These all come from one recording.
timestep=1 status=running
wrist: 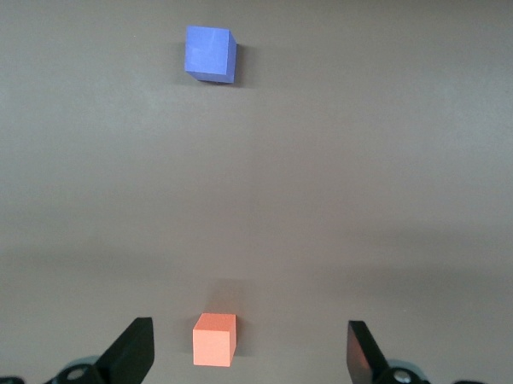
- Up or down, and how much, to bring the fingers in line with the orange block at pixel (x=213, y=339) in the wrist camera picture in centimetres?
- Jog 19.7 centimeters down.
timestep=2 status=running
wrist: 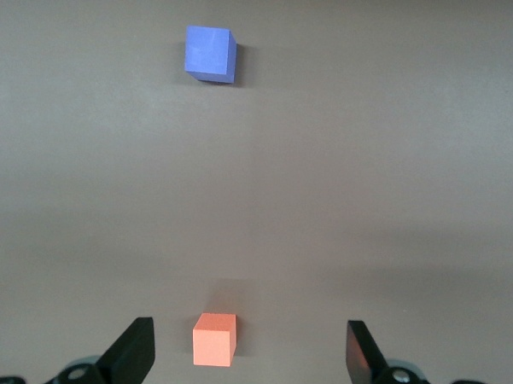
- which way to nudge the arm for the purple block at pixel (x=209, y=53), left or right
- Hmm, left.
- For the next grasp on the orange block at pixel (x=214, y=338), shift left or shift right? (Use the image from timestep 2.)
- Left for the orange block at pixel (x=214, y=338).
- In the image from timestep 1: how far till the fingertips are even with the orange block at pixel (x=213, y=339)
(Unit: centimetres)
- That'd be 34.8 centimeters.
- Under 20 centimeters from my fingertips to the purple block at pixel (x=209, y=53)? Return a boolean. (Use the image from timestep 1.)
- False
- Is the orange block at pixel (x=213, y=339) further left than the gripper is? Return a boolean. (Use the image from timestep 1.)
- True
